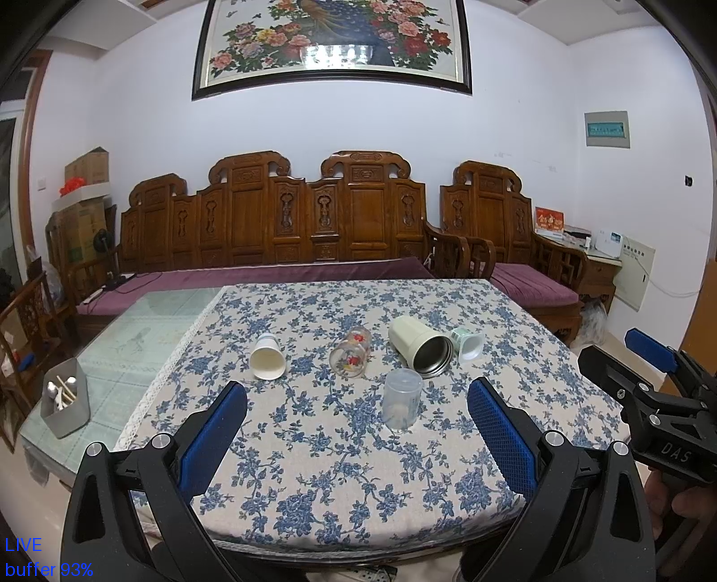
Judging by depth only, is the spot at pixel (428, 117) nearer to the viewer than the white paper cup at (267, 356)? No.
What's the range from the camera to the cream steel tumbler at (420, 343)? 47cm.
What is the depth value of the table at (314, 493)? 29cm.
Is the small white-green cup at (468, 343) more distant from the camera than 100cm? No.
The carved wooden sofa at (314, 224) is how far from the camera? 153cm.
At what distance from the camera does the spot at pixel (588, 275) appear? 114cm.
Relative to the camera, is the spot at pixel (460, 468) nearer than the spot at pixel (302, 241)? Yes.
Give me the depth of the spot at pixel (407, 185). 151cm.
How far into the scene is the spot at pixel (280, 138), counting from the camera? 138cm.
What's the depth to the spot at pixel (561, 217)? 155cm.
